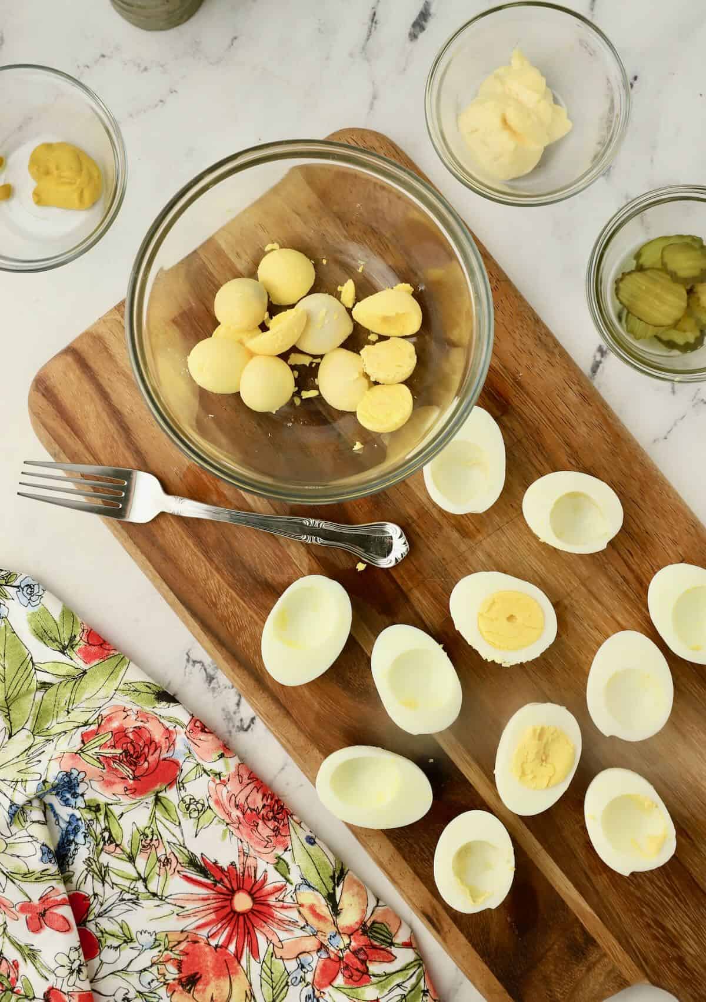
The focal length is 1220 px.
In reality, the clear glass bowl rim located at (x=383, y=175) is 16.5 cm wide.
The actual length of the silver fork is close to 19.1 cm.
The real-world width of the hard boiled egg white half located at (x=373, y=788) is close to 3.9 cm.
From the lens, the hard boiled egg white half located at (x=373, y=788) is about 60.6 cm away.
